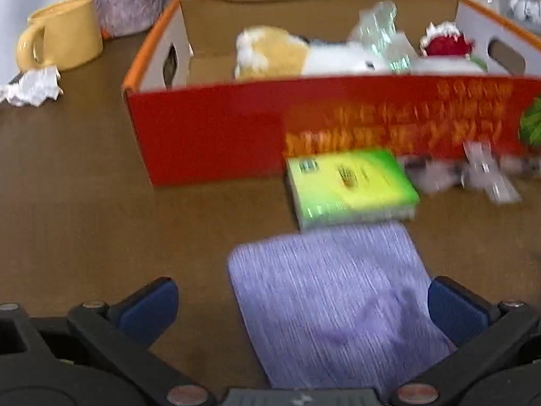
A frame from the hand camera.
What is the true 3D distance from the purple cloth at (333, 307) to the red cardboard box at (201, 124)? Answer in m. 0.124 m.
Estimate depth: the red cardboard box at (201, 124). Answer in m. 0.216 m.
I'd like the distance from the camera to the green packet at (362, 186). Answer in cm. 21.6 cm.
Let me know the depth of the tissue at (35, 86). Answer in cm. 34.8 cm.
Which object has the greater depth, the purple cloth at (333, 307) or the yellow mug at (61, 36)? The yellow mug.
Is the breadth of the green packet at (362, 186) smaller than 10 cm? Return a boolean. True
